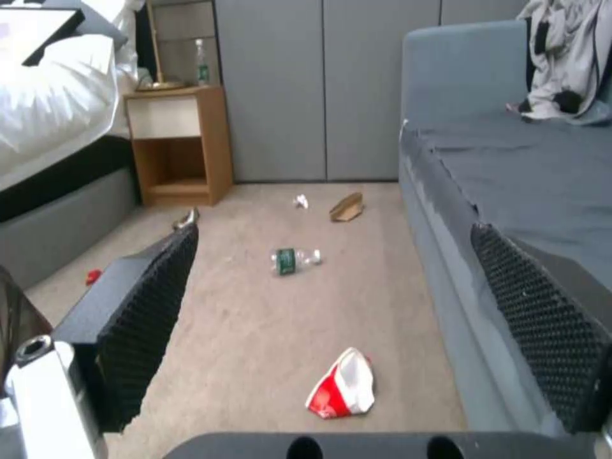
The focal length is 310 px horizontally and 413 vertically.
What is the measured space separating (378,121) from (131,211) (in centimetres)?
135.0

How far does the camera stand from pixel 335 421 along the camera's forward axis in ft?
2.065

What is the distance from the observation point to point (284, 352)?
79.3cm

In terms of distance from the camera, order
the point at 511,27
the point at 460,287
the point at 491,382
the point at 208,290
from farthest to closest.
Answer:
the point at 511,27
the point at 208,290
the point at 460,287
the point at 491,382

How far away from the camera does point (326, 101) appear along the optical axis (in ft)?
5.712

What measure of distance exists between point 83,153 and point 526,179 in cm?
153.3

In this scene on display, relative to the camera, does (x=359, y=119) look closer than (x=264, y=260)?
No

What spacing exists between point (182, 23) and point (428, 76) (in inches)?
52.08

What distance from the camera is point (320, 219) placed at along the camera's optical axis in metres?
1.439

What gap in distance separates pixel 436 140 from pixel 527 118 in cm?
47.5

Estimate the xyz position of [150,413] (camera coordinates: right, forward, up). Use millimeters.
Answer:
(-334, 668, -296)

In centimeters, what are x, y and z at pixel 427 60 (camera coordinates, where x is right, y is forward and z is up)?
(55.9, 142.7, 58.5)

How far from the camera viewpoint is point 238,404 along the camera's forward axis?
677 mm

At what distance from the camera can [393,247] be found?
1.193 metres

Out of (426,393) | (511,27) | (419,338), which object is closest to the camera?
(426,393)

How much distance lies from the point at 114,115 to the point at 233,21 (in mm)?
717

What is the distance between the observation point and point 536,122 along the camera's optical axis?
106.7cm

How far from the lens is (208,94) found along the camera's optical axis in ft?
5.178

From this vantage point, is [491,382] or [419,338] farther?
[419,338]

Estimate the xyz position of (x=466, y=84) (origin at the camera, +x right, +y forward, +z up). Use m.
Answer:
(0.723, 1.396, 0.491)

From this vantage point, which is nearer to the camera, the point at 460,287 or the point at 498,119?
the point at 460,287

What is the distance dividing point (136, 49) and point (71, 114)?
0.638 m

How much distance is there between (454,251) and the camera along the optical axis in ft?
1.814
